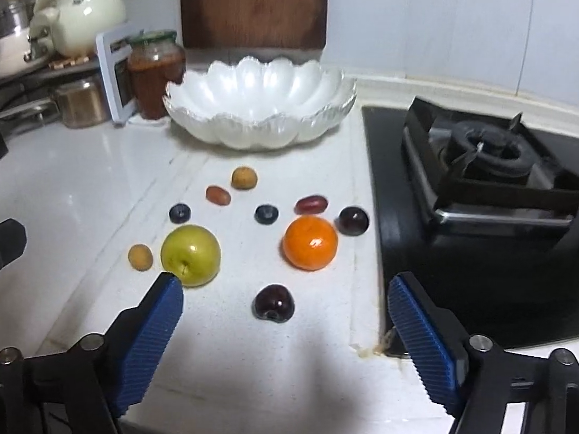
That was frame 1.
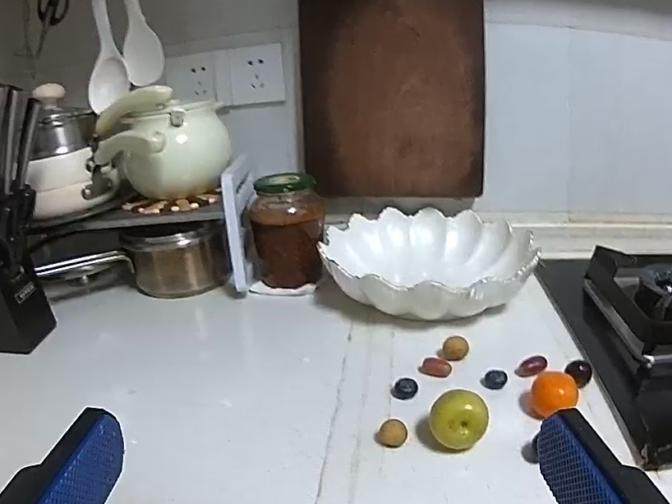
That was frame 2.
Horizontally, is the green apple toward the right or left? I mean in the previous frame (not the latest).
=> left
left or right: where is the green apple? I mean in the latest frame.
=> right
